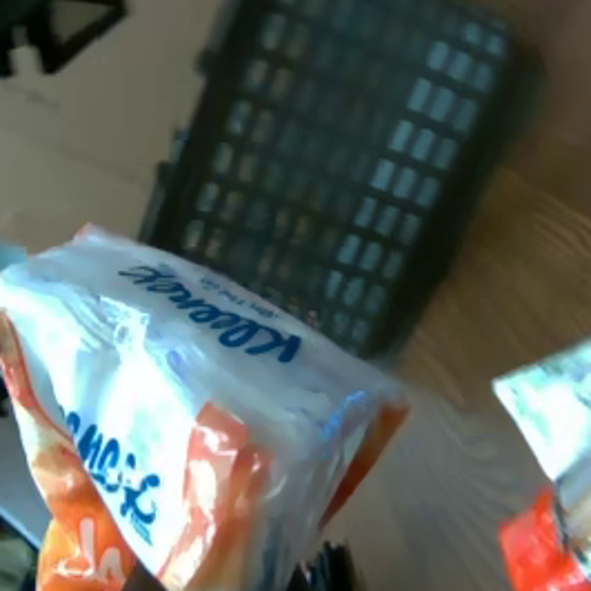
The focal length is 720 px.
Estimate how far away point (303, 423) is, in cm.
7.5
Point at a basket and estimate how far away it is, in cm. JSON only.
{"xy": [336, 149], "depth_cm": 62.2}
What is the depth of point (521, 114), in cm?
63.7
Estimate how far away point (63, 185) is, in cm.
98.1
